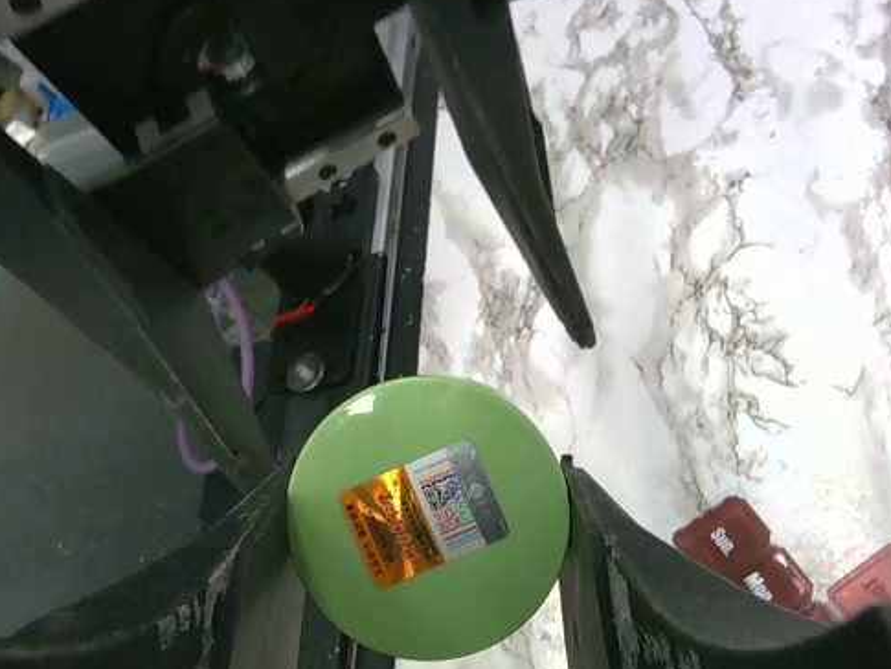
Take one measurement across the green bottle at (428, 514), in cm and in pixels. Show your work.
Physical size ≈ 4.8 cm
Edge pixels: (428, 377), (428, 658)
Apparent size = 658 − 377 = 281 px
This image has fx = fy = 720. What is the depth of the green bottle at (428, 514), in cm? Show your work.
Distance = focal length × physical size ÷ apparent size = 720 × 4.8 ÷ 281 = 12.3 cm
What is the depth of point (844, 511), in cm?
34.2
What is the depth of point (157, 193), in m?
0.184
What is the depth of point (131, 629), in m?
0.071
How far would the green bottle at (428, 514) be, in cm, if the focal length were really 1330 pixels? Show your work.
Distance = focal length × physical size ÷ apparent size = 1330 × 4.8 ÷ 281 = 22.7 cm
